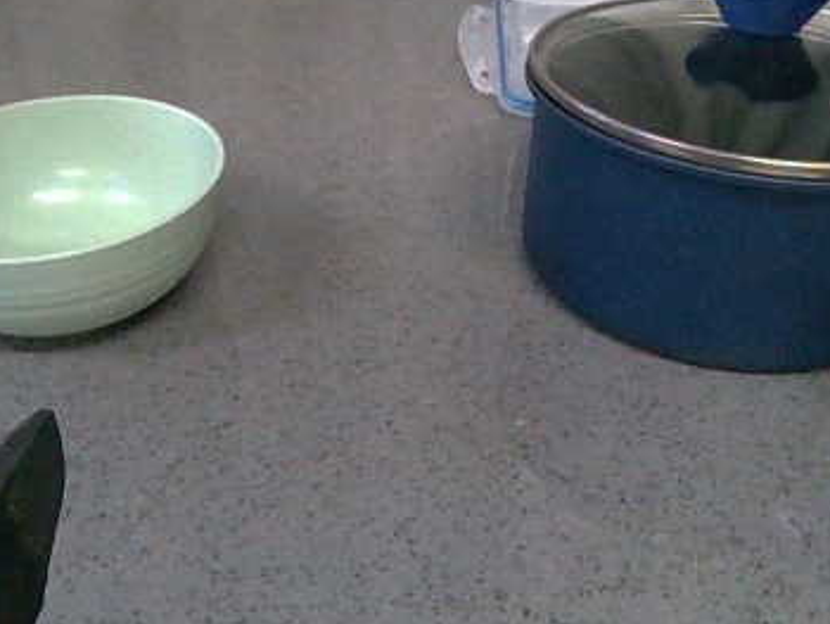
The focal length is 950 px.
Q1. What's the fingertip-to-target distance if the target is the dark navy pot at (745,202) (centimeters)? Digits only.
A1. 24.1

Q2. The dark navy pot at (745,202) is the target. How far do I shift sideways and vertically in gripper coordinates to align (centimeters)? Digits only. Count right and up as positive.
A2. [11.8, -7.8]

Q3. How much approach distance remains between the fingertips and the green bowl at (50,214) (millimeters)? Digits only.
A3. 292

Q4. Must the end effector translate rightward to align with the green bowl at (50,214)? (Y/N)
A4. N

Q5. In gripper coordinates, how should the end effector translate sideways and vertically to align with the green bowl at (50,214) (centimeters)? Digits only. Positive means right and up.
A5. [-14.6, -13.8]

